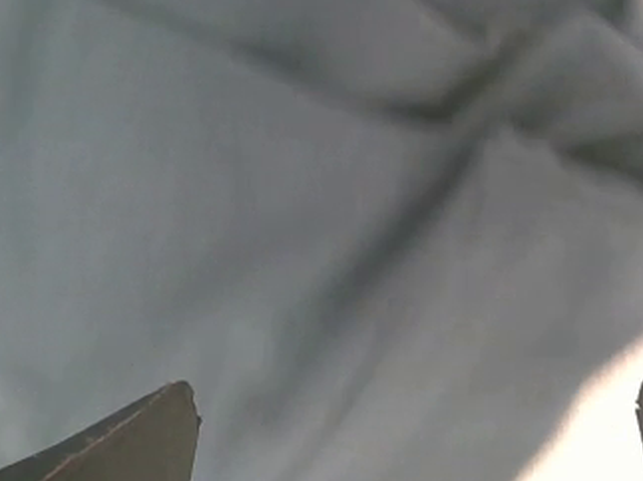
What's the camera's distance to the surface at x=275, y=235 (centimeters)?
about 23.4 centimeters
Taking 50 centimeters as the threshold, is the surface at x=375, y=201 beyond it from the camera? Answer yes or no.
no
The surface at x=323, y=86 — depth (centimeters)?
about 22.0 centimeters
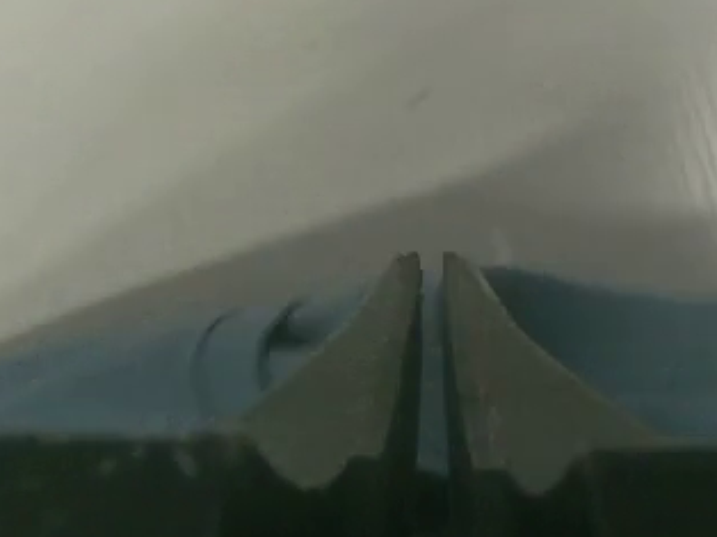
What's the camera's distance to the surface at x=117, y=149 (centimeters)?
about 38.5 centimeters
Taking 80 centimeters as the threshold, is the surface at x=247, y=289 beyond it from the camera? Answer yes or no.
no
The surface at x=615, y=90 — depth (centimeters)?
about 31.5 centimeters
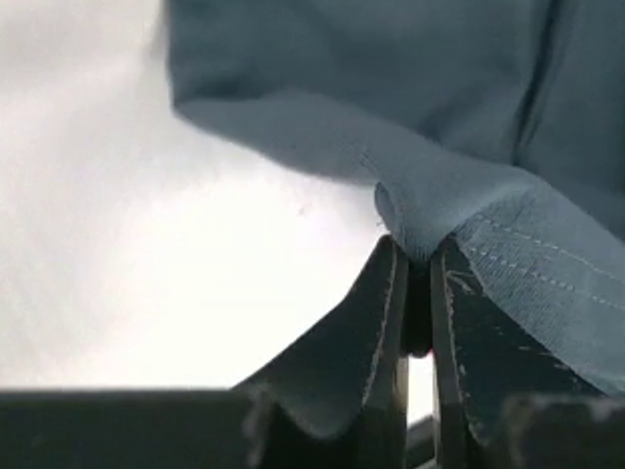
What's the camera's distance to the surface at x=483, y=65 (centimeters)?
about 25.9 centimeters
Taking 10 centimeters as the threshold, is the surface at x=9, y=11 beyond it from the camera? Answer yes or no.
yes
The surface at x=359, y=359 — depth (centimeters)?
about 8.8 centimeters
